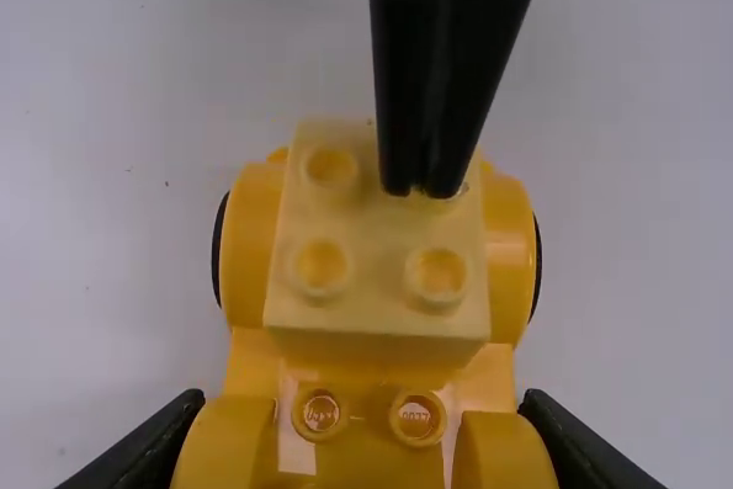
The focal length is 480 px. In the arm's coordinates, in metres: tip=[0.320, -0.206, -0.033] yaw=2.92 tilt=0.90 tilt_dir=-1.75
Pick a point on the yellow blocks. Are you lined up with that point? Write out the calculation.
Yellow blocks: at (364, 476)
Going straight down, the gripper lands at: (358, 419)
Error right in the picture: about 0.002 m
Error up in the picture: about -0.010 m
Picture right, in the arm's axes = (cos(yaw), sin(yaw)) = (cos(2.92), sin(2.92)) = (-0.976, 0.220)
Picture up, in the arm's axes = (-sin(yaw), cos(yaw)) = (-0.220, -0.976)
Move = error right * picture right + error up * picture up = 0.002 * (-0.976, 0.220) + (-0.010) * (-0.220, -0.976) = (0.000, 0.010) m
New position = tip + move = (0.320, -0.206) + (0.000, 0.010) = (0.320, -0.196) m
Distance to move = sqrt(0.000^2 + 0.010^2) = 0.010 m
Lined up (within 0.02 m)? 0.010 < 0.02, so yes
